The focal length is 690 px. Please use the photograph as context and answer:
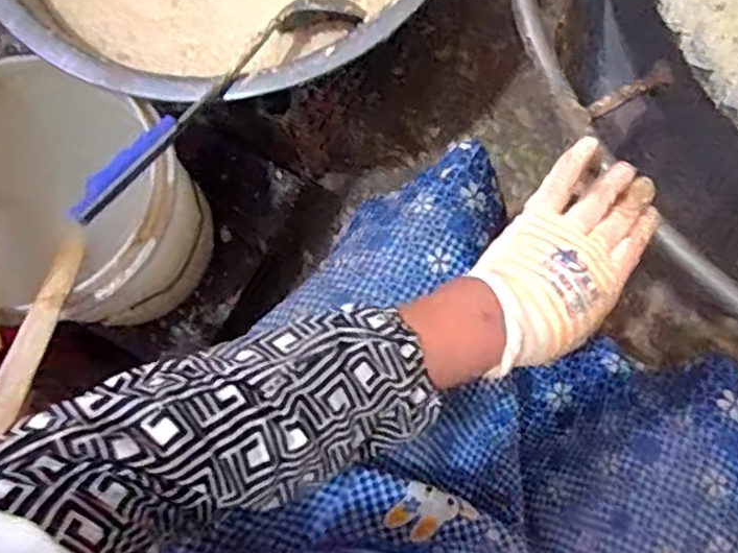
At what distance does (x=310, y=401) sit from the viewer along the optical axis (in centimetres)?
35.7

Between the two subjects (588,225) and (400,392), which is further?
(588,225)

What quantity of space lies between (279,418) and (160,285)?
46.3cm

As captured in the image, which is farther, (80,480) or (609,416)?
(609,416)

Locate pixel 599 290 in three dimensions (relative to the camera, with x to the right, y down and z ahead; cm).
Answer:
(14.6, 0.9, 42.9)

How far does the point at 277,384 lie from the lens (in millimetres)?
344

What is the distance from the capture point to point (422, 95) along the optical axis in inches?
40.71

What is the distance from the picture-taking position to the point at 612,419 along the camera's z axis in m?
0.53

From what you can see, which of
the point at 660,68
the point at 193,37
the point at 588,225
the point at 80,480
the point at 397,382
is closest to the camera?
the point at 80,480

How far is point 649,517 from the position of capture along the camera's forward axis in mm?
466

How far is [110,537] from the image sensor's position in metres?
0.29

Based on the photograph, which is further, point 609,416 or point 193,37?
point 193,37

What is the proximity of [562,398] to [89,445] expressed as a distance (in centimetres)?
40.5

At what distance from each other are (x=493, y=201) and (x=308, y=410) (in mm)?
276

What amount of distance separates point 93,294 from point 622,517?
1.594ft

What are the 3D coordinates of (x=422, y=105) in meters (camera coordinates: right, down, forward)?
(0.082, -0.256, 1.029)

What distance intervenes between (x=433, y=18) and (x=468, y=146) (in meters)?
0.56

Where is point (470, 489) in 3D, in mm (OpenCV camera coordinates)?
(76, 157, 513)

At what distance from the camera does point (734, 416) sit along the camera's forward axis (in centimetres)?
51.1

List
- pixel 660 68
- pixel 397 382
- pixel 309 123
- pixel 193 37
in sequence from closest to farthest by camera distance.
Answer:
pixel 397 382, pixel 660 68, pixel 193 37, pixel 309 123

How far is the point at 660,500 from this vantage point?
18.51 inches

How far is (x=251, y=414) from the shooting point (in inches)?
13.43

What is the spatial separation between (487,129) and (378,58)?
0.19 metres
